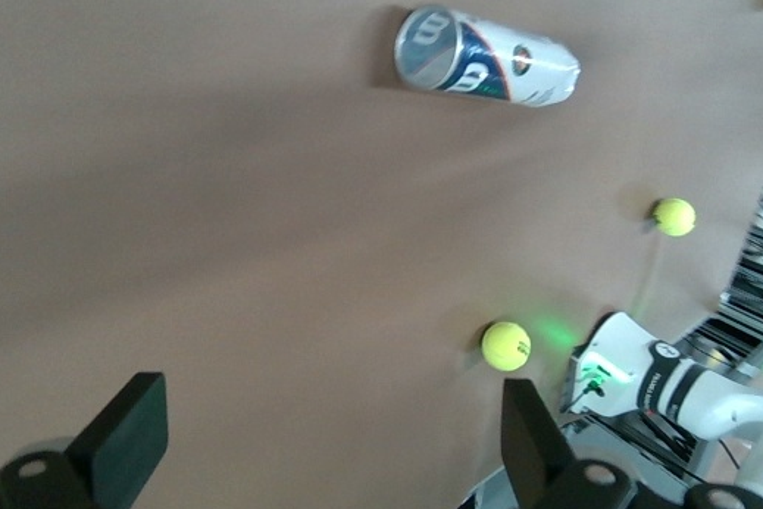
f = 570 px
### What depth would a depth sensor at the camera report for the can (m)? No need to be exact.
0.51

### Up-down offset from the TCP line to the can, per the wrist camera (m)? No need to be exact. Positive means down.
-0.15

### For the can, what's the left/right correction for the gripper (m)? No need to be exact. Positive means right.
0.11

